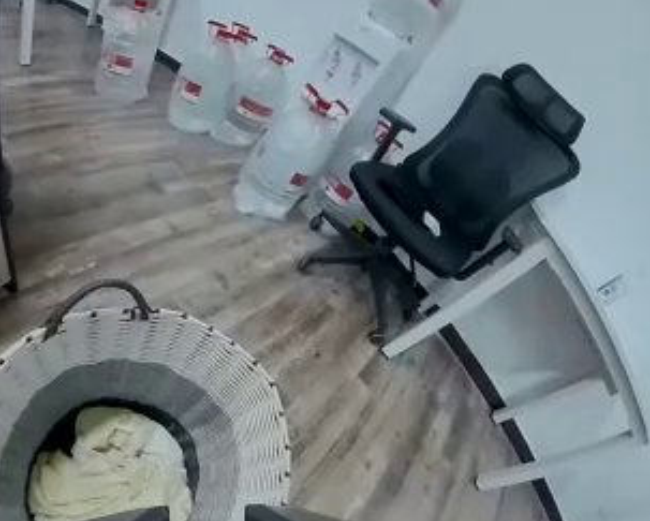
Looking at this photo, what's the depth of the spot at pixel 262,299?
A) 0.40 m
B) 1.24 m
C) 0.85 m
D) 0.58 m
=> B
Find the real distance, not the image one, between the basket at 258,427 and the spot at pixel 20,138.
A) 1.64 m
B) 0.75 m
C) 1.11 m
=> A
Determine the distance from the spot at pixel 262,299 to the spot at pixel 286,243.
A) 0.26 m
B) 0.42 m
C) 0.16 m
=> B
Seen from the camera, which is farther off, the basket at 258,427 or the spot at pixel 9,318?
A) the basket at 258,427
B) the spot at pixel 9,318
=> B
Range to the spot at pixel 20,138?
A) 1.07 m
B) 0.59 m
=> A
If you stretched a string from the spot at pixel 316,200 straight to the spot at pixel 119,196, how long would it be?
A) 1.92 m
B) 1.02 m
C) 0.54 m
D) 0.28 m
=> B
